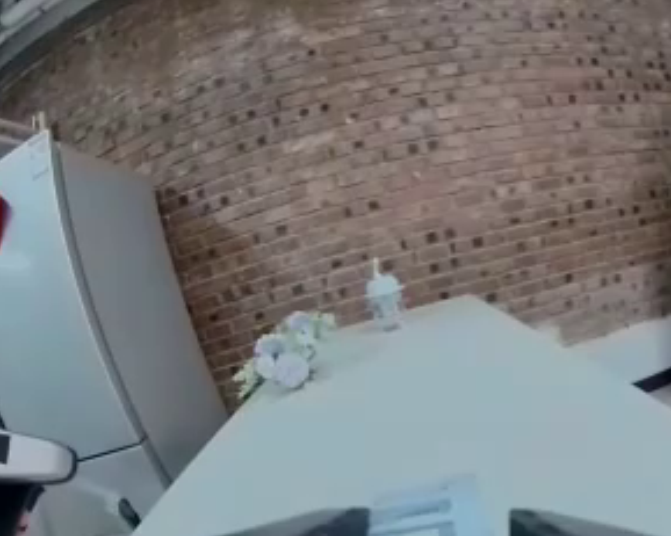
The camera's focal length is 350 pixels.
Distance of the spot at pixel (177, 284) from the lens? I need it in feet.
4.5

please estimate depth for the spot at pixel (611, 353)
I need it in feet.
4.1

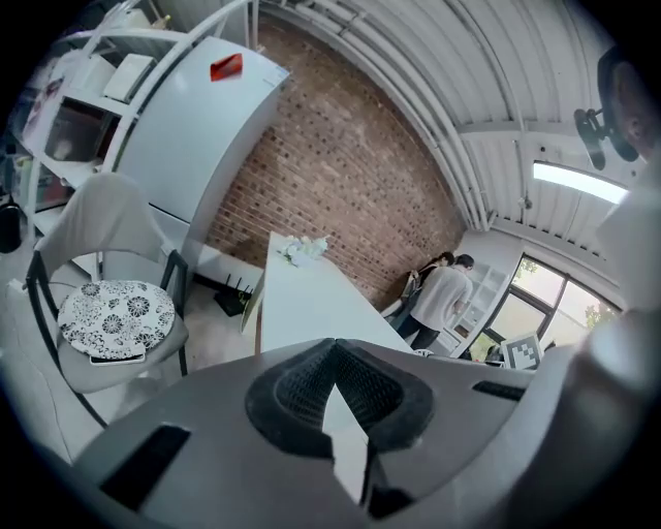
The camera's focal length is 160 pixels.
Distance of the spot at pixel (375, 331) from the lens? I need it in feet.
1.9

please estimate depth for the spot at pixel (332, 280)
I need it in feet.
2.8

